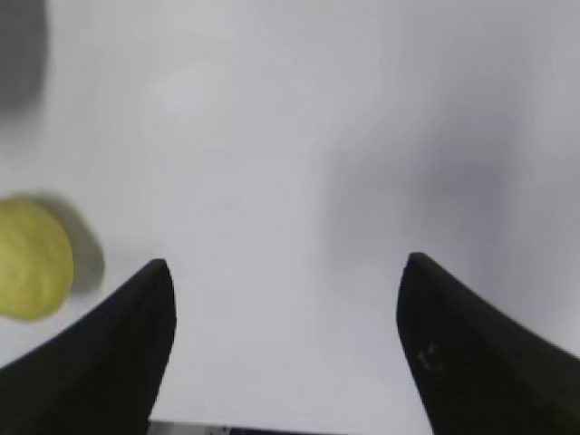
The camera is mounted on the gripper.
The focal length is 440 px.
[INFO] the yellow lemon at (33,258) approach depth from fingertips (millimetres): 132
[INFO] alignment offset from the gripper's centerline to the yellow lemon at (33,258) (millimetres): left 148, down 68
